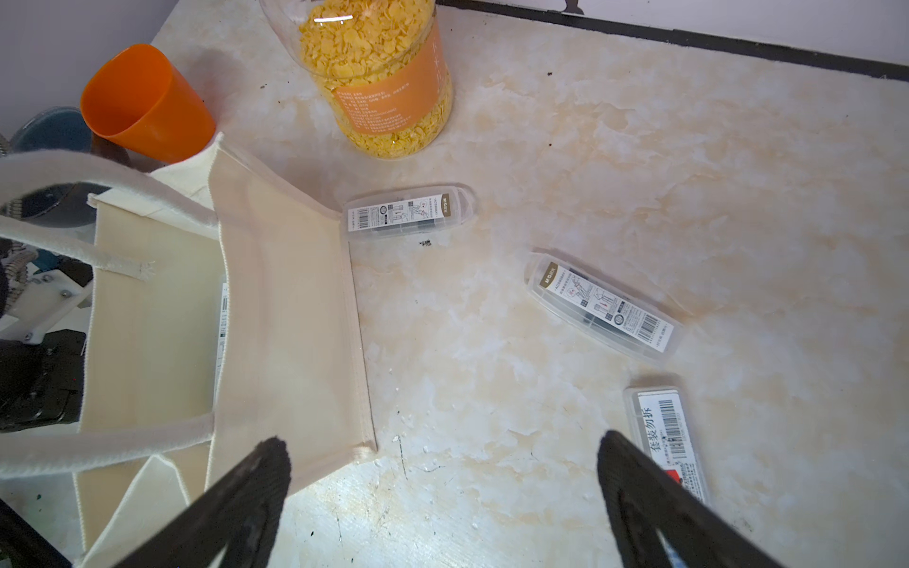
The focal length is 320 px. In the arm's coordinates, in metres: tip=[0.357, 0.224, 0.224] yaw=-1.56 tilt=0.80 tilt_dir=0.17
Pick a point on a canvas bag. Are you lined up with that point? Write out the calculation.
Canvas bag: pixel (285, 304)
Where the gripper would land if it went straight down: (482, 412)
Gap right in the picture ≈ -0.143 m
Gap up in the picture ≈ 0.075 m
Picture right, in the arm's axes = (cos(yaw), sin(yaw)) = (cos(-1.56), sin(-1.56)) = (0.011, -1.000)
Picture up, in the arm's axes = (-sin(yaw), cos(yaw)) = (1.000, 0.011)
Move = gap right * picture right + gap up * picture up = -0.143 * (0.011, -1.000) + 0.075 * (1.000, 0.011) = (0.073, 0.144) m
Target = tip + move = (0.357, 0.224) + (0.073, 0.144) = (0.430, 0.368) m
Length of the move = sqrt(0.073^2 + 0.144^2) = 0.161 m
Lined up (within 0.02 m)? 0.161 >= 0.02, so no
